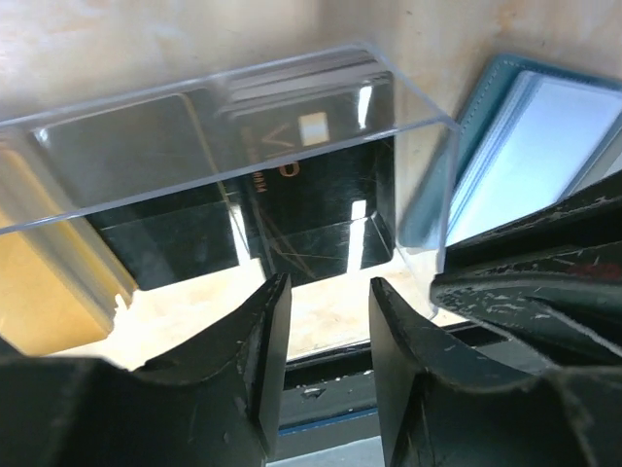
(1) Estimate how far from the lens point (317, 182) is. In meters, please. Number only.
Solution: 0.183
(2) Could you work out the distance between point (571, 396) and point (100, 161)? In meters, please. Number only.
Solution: 0.144
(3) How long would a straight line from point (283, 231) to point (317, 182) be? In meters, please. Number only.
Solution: 0.031
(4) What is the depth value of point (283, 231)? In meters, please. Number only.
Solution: 0.200
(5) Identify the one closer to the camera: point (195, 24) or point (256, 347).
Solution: point (256, 347)
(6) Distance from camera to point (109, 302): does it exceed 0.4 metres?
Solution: No
